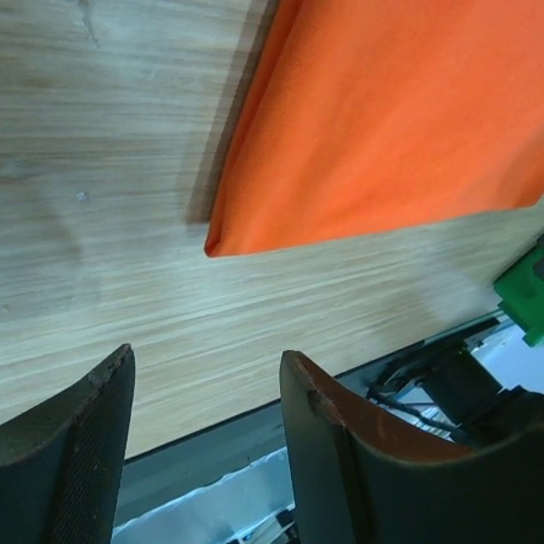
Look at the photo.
Along the approach axis, how far is the orange cloth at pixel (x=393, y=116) ahead of the jaws?
A) 52 mm B) 29 mm
A
lateral delta fingertips to the orange cloth
A) 55 mm to the left B) 55 mm to the right
B
